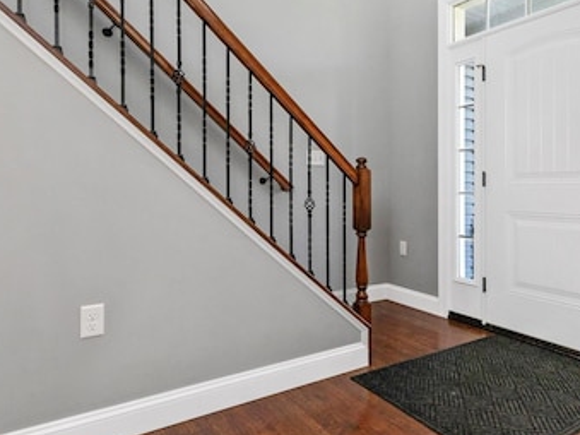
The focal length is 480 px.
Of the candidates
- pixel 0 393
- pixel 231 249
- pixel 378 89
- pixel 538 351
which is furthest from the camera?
pixel 378 89

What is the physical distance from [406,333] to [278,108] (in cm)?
175

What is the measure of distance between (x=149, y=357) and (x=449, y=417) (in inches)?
49.5

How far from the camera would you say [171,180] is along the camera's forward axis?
206 centimetres

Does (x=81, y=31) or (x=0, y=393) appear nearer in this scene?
(x=0, y=393)

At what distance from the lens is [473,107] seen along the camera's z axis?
312 cm

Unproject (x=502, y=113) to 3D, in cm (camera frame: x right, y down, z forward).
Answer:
(137, -67, 288)

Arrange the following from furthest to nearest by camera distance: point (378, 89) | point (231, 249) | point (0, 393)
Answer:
point (378, 89)
point (231, 249)
point (0, 393)

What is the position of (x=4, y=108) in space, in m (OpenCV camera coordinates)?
(-0.96, -0.38, 1.78)

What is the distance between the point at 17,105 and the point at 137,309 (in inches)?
34.0

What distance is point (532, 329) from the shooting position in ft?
9.13

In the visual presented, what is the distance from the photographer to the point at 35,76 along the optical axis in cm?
180

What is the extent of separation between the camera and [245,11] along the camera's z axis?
10.7 ft

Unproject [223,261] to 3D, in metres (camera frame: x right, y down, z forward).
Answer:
(-0.27, 0.18, 2.20)

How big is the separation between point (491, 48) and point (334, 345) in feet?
6.92

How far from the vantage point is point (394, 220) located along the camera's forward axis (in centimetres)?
390

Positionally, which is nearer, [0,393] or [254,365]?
[0,393]

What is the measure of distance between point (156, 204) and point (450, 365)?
1.71m

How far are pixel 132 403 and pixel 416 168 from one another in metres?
2.51

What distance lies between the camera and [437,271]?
11.4 ft

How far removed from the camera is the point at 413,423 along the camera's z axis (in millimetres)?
1985

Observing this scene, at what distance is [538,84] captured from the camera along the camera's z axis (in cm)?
263

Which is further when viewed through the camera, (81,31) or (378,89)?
(378,89)
